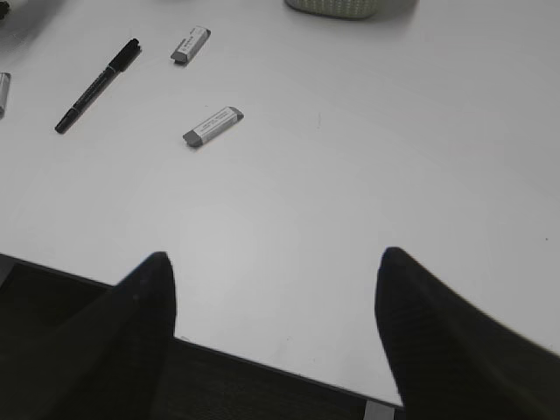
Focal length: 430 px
The range from the camera to the spot at (238, 114) is 42.7 centimeters.
The camera is separated from the spot at (425, 373) by 9.0 centimeters.
Between the spot at (366, 21) and the spot at (121, 188), the one that lies farther from the camera is the spot at (366, 21).
The spot at (197, 378) sits 100.3 centimeters from the camera.
Along the camera's viewing axis, the spot at (421, 95) is 44.4 centimeters out.
The depth of the spot at (402, 27) is 49.9 centimeters.
The spot at (402, 27) and the spot at (366, 21) are 4.3 centimeters apart.
